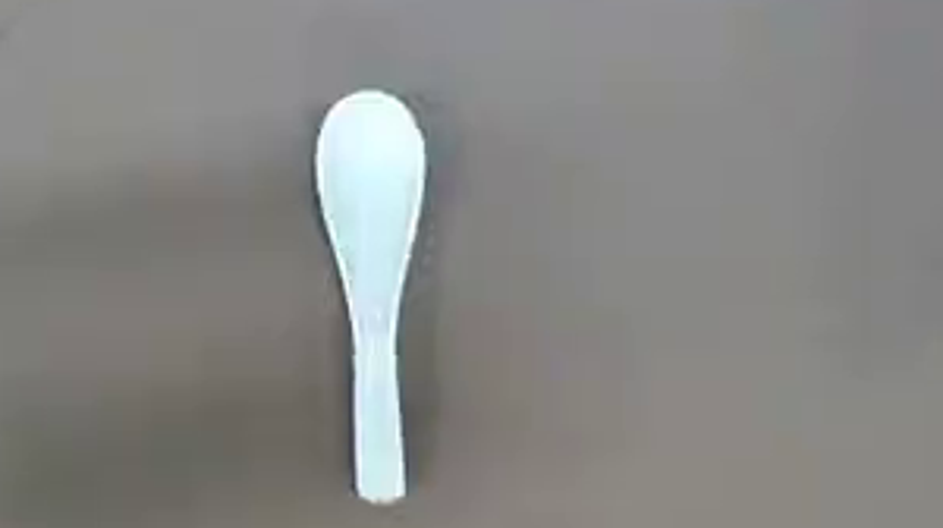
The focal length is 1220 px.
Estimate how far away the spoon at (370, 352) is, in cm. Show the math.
Real span ≈ 14.0 cm
Edges: (370, 92), (370, 501)
Apparent span = 501 - 92 = 409 px
Depth = focal length · real span / apparent span = 1220 · 14.0 / 409 = 41.8 cm
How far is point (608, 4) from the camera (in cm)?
40.0
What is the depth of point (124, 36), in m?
0.405
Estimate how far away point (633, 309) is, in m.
0.414
